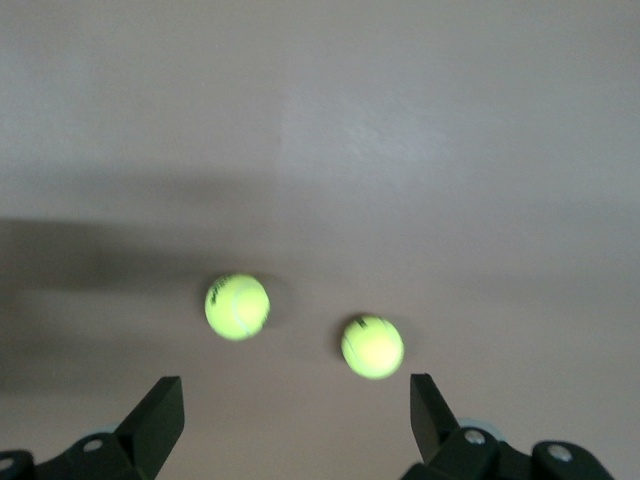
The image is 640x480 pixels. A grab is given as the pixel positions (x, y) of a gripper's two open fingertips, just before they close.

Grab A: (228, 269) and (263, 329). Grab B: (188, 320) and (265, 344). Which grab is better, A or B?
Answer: A

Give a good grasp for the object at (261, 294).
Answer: [[199, 290], [276, 316]]

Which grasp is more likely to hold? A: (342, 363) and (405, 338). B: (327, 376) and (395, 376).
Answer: A

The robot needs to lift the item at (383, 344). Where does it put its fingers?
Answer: [[336, 359], [405, 329]]

